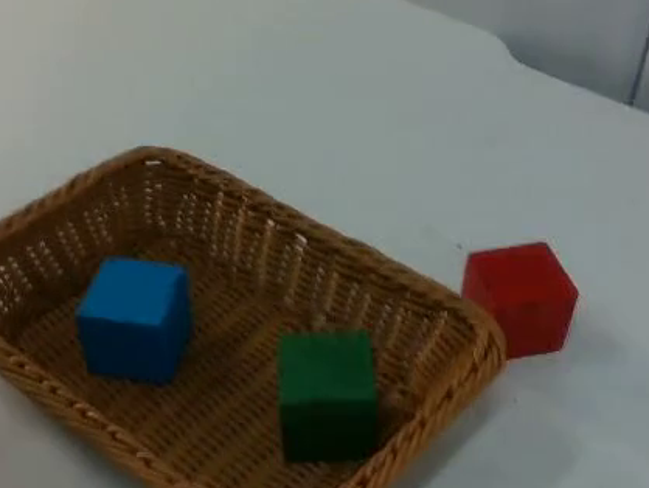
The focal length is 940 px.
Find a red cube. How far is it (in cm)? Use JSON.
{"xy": [519, 283], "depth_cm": 54.8}
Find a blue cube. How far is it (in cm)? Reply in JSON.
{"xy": [134, 313], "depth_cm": 52.0}
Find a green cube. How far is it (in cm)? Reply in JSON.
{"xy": [329, 423], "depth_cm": 48.3}
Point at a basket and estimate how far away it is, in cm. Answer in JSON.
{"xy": [270, 271], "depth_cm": 59.2}
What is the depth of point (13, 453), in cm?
52.9
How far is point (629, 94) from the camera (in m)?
0.80
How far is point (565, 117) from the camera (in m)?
0.76
